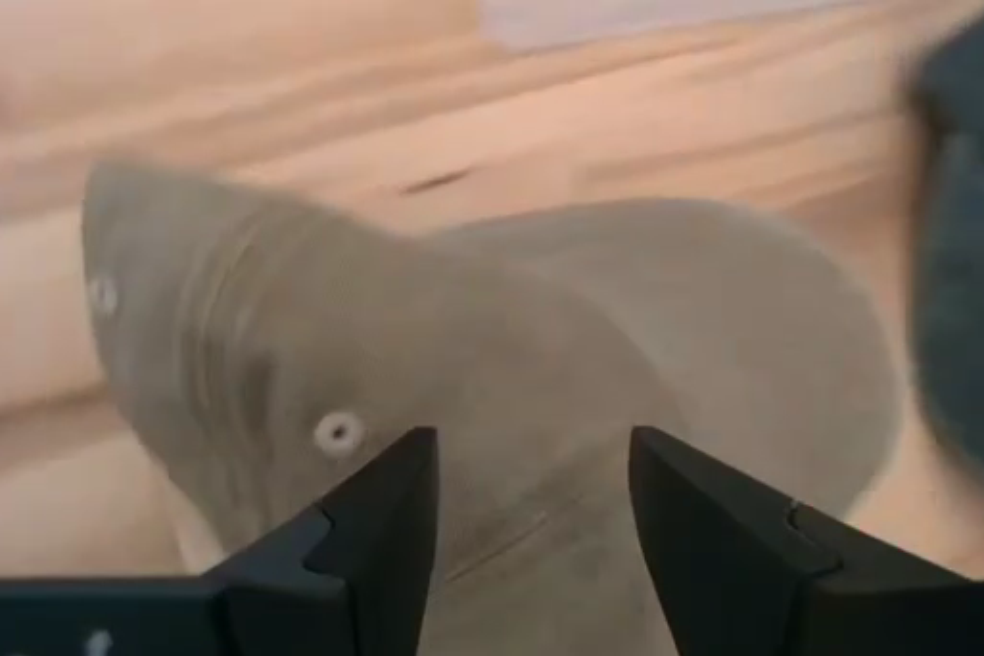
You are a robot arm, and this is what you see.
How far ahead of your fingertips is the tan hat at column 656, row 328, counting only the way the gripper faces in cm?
9.3 cm
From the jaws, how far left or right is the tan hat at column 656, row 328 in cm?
4.6 cm right
